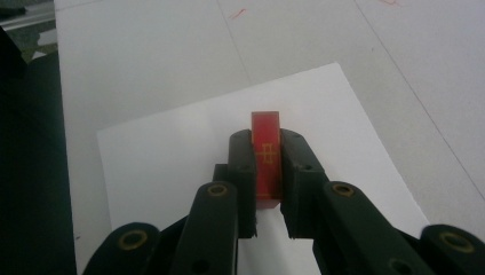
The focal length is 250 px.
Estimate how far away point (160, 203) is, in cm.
12.3
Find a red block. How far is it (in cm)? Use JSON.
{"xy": [267, 144], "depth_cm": 9.5}
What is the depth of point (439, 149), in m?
0.136
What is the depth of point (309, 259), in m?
0.115
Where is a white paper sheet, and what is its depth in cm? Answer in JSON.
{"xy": [163, 150], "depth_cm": 13.3}
